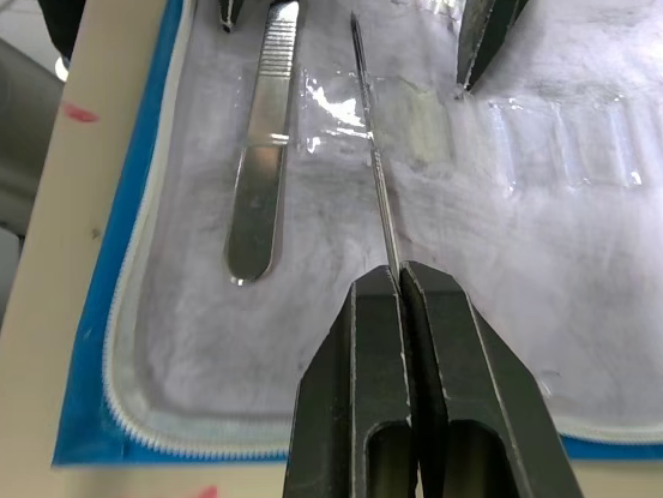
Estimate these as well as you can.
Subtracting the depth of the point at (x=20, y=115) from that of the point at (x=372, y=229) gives -15.2 cm.
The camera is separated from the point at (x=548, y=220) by 12.1 cm.
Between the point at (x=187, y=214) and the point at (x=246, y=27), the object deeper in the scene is the point at (x=246, y=27).
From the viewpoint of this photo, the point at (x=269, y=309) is 10.6 cm away.
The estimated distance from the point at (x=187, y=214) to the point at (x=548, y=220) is 9.2 cm.
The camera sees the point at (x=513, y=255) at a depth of 11.7 cm.
